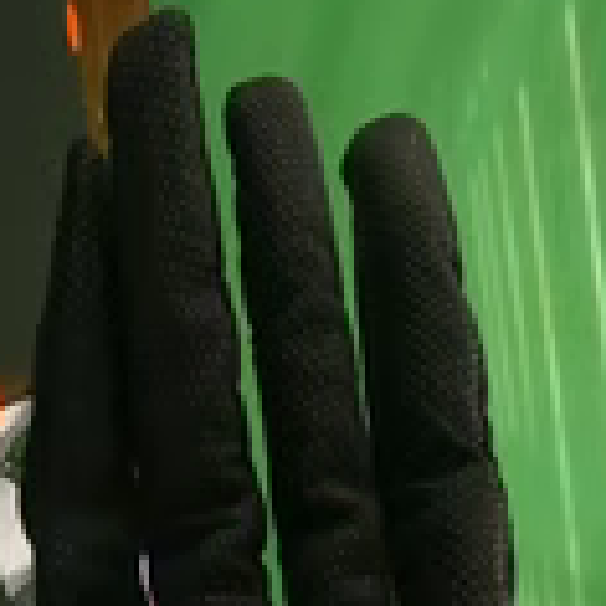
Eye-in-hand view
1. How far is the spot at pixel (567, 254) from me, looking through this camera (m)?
1.25 metres, roughly.
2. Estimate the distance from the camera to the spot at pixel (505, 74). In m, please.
That's 1.25 metres.
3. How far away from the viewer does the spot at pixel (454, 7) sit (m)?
About 1.27 metres.
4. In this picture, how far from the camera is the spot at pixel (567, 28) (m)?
1.23 metres, roughly.
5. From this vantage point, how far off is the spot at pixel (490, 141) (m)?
It's 1.26 metres away.
